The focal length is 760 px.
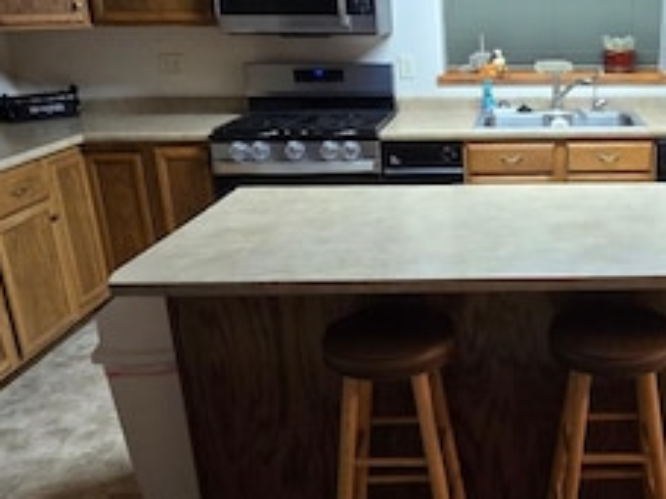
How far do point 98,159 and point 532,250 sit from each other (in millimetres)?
2605

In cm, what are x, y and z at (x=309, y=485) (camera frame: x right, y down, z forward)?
(-4, 63, 215)

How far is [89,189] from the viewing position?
389cm

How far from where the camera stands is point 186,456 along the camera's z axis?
2323 millimetres

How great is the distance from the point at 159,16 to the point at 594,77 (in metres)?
2.09

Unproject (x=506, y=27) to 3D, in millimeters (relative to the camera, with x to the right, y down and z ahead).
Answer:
(1071, -1369, 4564)

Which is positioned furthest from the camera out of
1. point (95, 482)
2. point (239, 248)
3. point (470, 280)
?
point (95, 482)

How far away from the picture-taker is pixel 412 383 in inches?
71.8

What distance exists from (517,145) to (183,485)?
6.35 ft

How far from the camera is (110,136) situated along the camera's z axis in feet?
12.5

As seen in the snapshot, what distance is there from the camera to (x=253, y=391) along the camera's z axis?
208 cm

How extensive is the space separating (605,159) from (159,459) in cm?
215

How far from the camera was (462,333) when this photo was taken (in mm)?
1911

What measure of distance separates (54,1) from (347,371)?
2.78 m

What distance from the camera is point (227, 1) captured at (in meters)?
3.66

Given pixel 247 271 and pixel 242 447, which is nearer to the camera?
pixel 247 271

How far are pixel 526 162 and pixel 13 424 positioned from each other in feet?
7.16

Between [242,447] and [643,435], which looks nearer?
[643,435]

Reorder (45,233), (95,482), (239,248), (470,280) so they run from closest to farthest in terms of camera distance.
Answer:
(470,280)
(239,248)
(95,482)
(45,233)

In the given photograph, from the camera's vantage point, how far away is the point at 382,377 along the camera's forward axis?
168cm

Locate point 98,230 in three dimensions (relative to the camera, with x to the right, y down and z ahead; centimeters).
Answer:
(-99, -9, 394)

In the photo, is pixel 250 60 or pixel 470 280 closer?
pixel 470 280

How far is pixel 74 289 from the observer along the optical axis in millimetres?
3813
